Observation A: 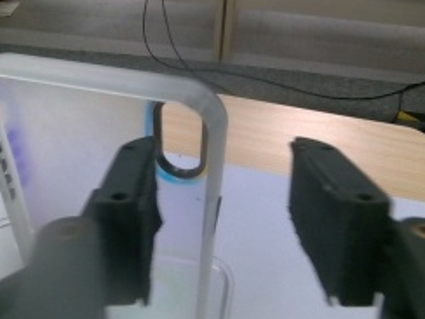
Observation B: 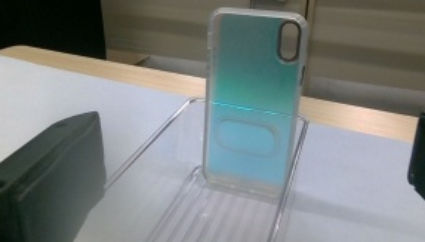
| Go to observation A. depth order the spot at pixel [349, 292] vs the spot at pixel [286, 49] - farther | the spot at pixel [286, 49] |
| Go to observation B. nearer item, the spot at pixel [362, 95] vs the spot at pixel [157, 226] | the spot at pixel [157, 226] |
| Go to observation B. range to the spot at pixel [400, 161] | 0.302 m |
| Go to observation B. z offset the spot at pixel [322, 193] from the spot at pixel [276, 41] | 0.047 m |
